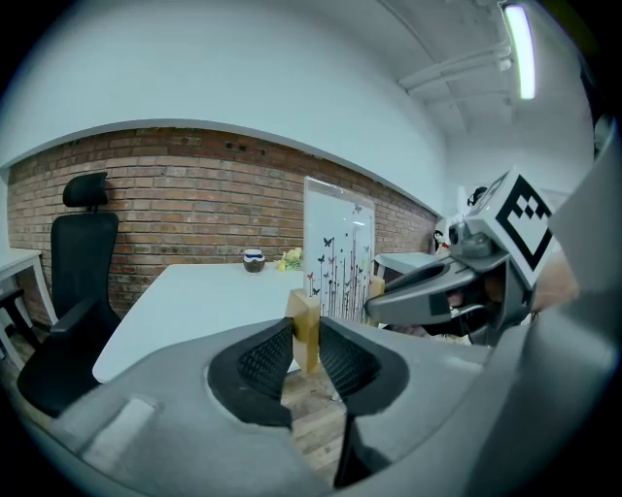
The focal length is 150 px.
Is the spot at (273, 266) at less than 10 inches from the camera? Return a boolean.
False
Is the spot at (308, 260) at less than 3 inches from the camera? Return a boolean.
False
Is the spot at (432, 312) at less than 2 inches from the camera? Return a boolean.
False
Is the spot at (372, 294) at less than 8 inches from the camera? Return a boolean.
True
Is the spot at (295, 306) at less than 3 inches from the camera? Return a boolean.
False
